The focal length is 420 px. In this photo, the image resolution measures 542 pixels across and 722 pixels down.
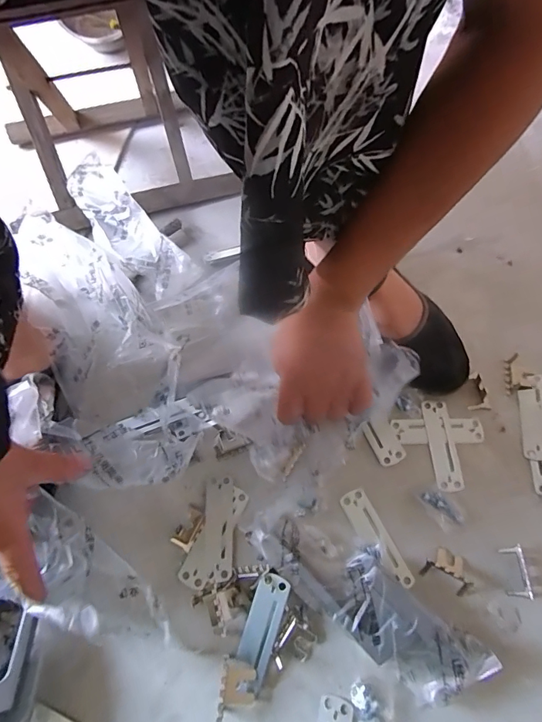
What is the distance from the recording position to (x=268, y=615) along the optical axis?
358 mm

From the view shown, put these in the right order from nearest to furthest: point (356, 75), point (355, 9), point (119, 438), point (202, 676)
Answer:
1. point (355, 9)
2. point (356, 75)
3. point (202, 676)
4. point (119, 438)

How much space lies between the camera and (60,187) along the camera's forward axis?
0.556m

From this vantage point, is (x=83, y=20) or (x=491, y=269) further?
(x=83, y=20)

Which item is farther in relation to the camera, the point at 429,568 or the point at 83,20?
the point at 83,20

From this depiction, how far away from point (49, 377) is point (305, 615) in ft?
1.067

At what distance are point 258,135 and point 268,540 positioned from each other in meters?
0.329

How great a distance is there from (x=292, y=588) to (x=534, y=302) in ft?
1.416

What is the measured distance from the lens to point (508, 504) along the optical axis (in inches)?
16.00

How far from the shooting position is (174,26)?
0.190 meters

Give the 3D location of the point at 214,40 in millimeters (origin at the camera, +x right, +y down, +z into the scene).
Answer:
(-26, -150, 196)

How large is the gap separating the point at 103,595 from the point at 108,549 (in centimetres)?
3.9

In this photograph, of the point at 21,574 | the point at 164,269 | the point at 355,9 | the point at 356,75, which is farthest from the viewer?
the point at 164,269

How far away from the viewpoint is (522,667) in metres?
0.351

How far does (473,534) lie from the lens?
394 millimetres

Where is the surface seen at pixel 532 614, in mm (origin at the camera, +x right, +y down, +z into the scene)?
(230, 222, 367)

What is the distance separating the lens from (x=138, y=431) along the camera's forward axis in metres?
0.422

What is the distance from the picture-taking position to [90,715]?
1.130ft

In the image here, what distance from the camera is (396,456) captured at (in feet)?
1.400

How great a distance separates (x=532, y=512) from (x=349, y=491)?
175mm

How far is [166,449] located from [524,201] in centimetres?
57.5

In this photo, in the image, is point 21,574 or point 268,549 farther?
point 268,549

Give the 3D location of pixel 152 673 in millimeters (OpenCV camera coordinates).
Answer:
(-101, 265, 355)
